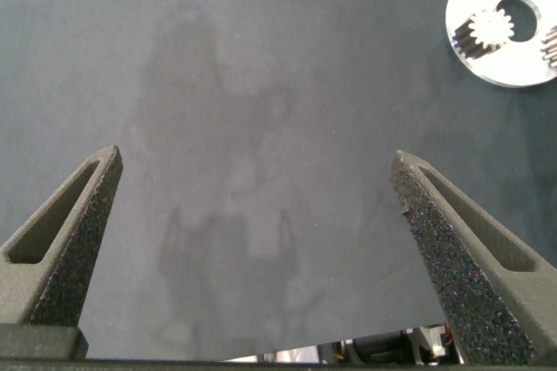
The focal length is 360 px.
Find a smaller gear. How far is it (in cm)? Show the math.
Position in the image: (485, 31)
Opposite edges: (471, 16), (496, 49)
Size in the image = √((496 − 471)² + (49 − 16)²) = 41 px
Real size ≈ 4.0 cm
Distance = focal length × real size ÷ size in the image = 360 × 4.0 ÷ 41 = 35.1 cm
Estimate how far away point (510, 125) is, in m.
0.36
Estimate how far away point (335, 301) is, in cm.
34.7
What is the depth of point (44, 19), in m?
0.36
